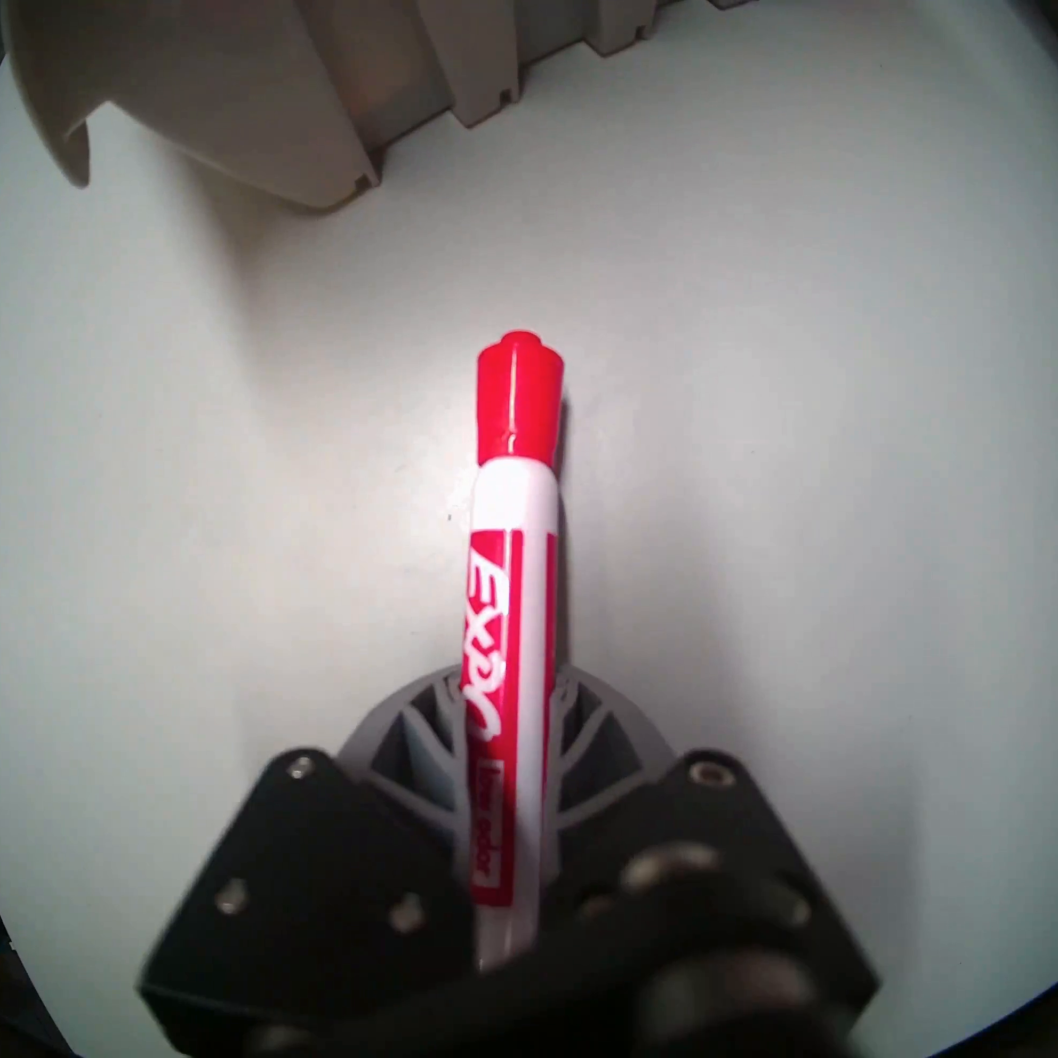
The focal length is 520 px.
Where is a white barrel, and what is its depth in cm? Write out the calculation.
Position in the image: (533, 664)
Opposite edges: (462, 647), (557, 652)
Size in pixels = √((557 − 462)² + (652 − 647)²) = 95 px
True size ≈ 1.8 cm
Distance = focal length × true size / size in pixels = 520 × 1.8 / 95 = 9.9 cm
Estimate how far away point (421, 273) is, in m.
0.12
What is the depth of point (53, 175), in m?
0.15
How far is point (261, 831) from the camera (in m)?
0.06
